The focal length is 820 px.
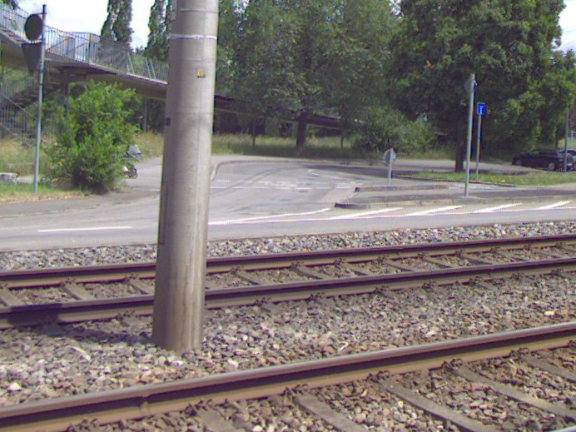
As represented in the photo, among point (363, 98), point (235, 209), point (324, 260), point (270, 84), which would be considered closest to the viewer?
point (324, 260)

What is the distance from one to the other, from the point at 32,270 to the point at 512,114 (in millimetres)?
31595

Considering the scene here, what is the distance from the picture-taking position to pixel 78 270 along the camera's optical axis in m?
8.01

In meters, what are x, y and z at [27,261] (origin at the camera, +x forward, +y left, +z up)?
(7.79, 2.49, -0.41)

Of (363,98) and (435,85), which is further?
(363,98)

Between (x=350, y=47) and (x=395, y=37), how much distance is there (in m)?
5.79

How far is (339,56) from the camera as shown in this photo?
54.9m

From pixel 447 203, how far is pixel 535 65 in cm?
2204

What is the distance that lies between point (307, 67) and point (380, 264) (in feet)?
130

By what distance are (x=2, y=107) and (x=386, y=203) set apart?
703 inches

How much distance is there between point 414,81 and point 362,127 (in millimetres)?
19796

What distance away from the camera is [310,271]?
7.76 meters

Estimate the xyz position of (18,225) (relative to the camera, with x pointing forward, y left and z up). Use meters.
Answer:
(11.55, 3.81, -0.13)

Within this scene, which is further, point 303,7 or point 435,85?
point 303,7

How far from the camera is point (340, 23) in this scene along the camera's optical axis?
46215 mm

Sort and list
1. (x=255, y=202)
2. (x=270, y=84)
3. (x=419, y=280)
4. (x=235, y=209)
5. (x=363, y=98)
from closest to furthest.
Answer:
(x=419, y=280) → (x=235, y=209) → (x=255, y=202) → (x=270, y=84) → (x=363, y=98)

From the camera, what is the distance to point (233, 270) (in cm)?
860

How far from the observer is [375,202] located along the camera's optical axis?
697 inches

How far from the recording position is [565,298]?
7635 mm

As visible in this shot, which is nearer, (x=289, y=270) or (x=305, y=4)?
(x=289, y=270)

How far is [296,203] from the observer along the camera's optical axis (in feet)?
56.2

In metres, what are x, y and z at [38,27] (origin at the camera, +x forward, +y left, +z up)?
(17.76, 5.55, 4.02)

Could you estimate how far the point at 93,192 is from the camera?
1857 centimetres
